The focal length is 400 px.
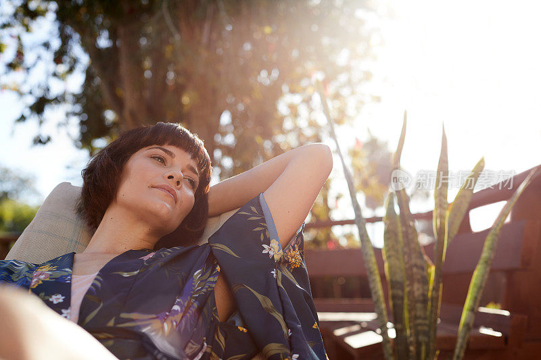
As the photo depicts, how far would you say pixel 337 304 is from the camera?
375 cm

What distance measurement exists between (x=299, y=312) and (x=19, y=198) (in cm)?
4169

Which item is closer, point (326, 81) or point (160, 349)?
point (160, 349)

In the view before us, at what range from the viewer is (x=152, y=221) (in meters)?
1.54

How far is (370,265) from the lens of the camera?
1.64m

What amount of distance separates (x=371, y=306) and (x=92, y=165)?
271 centimetres

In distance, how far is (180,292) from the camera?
1244 mm

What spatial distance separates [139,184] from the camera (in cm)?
153

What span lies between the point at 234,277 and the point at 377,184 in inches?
230

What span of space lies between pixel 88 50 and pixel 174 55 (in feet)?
4.27

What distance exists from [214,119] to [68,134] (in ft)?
8.95

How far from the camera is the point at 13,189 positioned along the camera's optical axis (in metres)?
36.7

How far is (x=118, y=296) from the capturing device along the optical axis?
1148 millimetres

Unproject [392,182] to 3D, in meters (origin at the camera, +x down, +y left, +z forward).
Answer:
(0.01, -0.51, 1.66)

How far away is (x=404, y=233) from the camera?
5.36 ft

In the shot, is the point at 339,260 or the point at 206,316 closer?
the point at 206,316

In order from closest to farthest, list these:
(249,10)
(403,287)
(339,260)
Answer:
1. (403,287)
2. (339,260)
3. (249,10)

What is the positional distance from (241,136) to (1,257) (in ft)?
10.5

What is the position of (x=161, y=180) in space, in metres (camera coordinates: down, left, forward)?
(0.00, 0.42, 1.51)

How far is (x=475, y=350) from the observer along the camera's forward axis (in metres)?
1.85

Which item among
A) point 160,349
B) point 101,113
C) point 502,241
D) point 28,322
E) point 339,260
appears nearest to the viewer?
point 28,322

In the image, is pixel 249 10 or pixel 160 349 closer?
pixel 160 349

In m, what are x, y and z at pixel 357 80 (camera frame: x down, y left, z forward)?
(-1.42, -1.24, 5.63)
